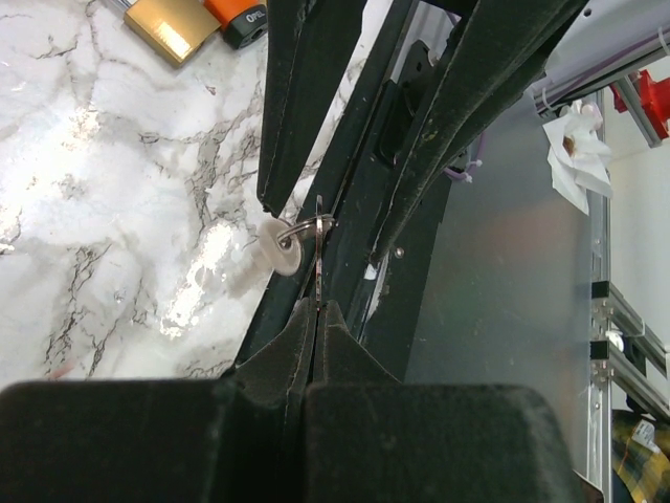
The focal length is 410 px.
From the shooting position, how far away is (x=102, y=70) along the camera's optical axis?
0.267m

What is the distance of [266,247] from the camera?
1.032 ft

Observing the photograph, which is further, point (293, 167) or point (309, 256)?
point (309, 256)

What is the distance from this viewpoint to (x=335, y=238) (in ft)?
1.203

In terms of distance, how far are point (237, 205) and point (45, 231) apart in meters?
0.122

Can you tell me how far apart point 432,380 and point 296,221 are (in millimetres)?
207

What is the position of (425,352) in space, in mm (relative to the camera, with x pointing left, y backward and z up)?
(-86, -403, -94)

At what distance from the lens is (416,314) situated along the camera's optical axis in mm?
406

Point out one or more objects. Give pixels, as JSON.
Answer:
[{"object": "thin metal key", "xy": [318, 267]}, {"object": "pale round tag", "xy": [276, 247]}]

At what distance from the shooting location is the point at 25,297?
0.716 ft

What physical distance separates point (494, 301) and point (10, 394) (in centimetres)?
51.7

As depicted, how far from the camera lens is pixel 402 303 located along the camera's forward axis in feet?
1.301

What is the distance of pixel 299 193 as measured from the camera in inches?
13.80

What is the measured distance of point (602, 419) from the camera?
62.4 centimetres

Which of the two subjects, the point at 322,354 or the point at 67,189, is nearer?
the point at 322,354

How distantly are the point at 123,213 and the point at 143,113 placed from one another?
74 mm

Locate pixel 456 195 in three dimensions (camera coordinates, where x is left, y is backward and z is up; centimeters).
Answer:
(-14.3, -49.4, 7.3)

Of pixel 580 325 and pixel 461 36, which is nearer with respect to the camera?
pixel 461 36
